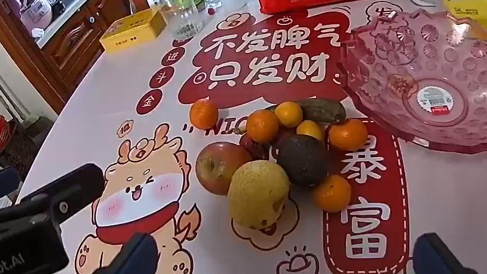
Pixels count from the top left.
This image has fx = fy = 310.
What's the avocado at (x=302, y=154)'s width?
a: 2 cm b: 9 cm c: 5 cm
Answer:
c
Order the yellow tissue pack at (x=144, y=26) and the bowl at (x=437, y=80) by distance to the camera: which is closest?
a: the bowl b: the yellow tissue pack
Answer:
a
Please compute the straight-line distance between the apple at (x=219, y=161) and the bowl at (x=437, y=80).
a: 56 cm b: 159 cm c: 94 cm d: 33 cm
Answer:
d
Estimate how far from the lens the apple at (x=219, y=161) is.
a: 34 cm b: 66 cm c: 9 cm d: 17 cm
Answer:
a
